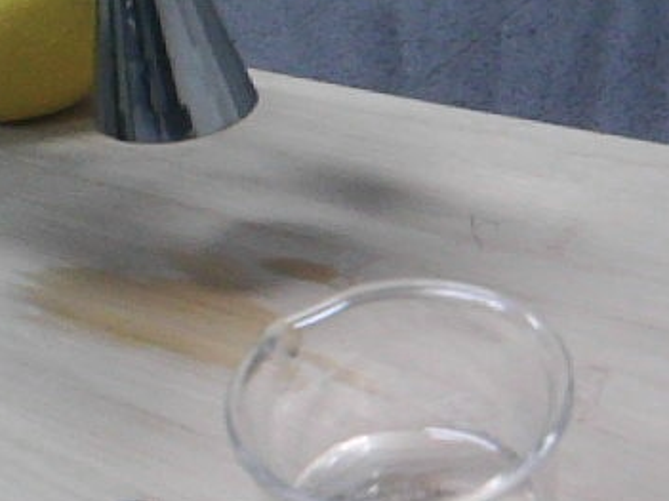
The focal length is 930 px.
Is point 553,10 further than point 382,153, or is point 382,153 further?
point 553,10

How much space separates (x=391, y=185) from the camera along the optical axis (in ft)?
1.00

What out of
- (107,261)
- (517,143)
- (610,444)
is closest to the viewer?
(610,444)

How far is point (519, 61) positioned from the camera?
42.8cm

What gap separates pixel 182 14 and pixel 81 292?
3.44 inches

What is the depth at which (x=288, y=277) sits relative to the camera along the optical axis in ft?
0.87

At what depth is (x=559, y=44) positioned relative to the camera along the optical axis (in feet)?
1.45

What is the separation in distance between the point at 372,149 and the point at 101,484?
0.16m

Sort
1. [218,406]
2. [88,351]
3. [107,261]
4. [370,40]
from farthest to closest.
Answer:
[370,40]
[107,261]
[88,351]
[218,406]

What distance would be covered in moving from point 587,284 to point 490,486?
110 millimetres

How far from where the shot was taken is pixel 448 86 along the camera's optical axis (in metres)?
0.41

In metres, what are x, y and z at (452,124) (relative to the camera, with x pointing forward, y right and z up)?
(0.336, 0.042, 0.045)

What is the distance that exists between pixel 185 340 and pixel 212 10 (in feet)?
0.27

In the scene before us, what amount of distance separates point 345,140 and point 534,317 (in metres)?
0.12

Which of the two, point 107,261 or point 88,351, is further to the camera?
point 107,261

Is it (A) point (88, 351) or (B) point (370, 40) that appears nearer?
(A) point (88, 351)

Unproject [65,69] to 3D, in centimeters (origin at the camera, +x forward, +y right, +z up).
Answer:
(34.9, -9.3, 6.3)

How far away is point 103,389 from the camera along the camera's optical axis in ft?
0.77

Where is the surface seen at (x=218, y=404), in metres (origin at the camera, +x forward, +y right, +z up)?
(0.223, -0.027, -0.036)

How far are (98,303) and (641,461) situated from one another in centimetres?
15.2

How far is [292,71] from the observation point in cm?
44.4

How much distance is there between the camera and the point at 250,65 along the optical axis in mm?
454

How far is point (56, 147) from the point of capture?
350mm
